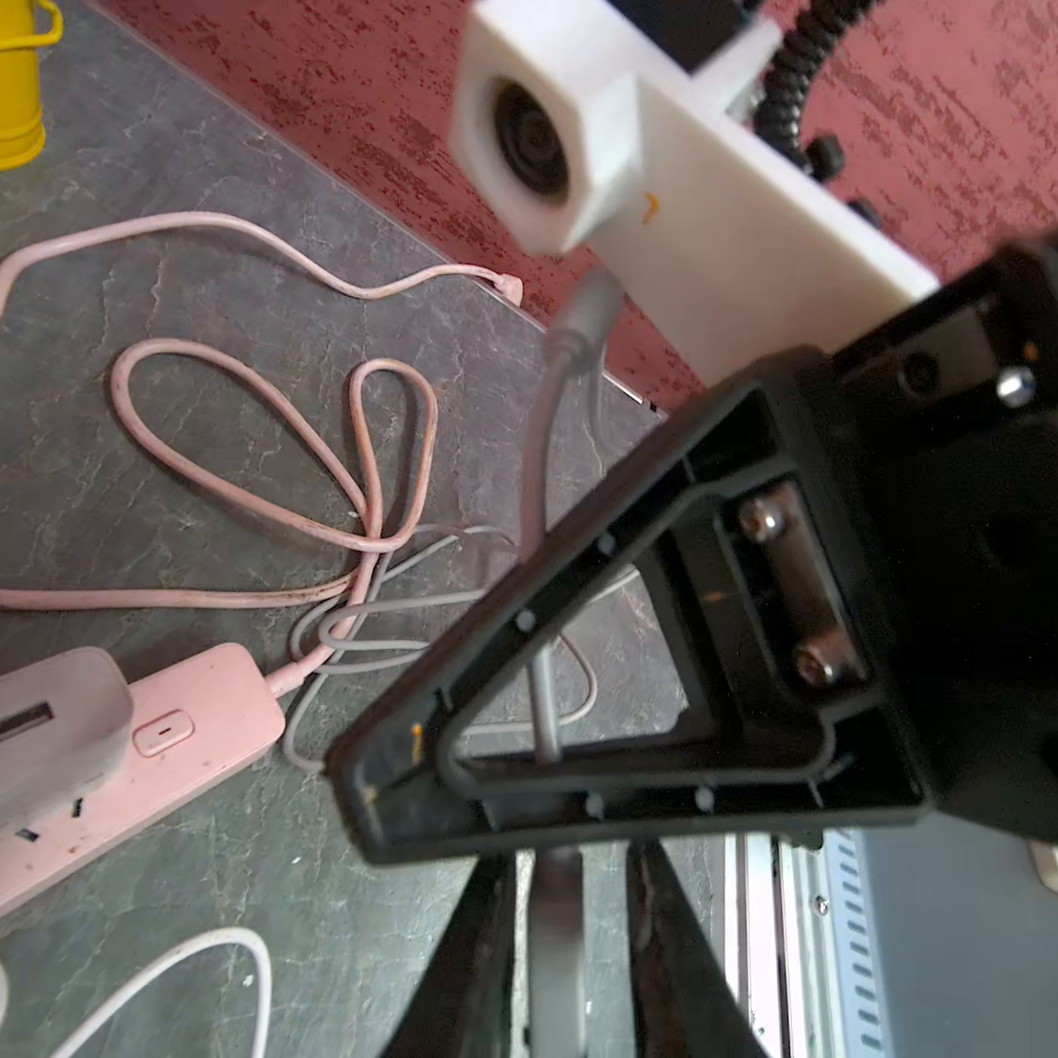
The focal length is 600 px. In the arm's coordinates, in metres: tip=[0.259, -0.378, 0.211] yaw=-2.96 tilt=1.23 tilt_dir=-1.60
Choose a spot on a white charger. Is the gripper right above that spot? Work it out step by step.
White charger: pixel (5, 751)
Spot straight below the gripper: (572, 860)
Error right in the image ≈ -0.100 m
Error up in the image ≈ 0.033 m
Image right, in the arm's axes = (cos(yaw), sin(yaw)) = (cos(-2.96), sin(-2.96)) = (-0.984, -0.181)
Image up, in the arm's axes = (-sin(yaw), cos(yaw)) = (0.181, -0.984)
Move = error right · image right + error up · image up = -0.100 · (-0.984, -0.181) + 0.033 · (0.181, -0.984) = (0.104, -0.014) m
New position = tip + move = (0.259, -0.378) + (0.104, -0.014) = (0.363, -0.392) m
Length of the move = √(0.104² + (-0.014)²) = 0.105 m
Lined up (within 0.02 m)? 0.105 ≥ 0.02, so no
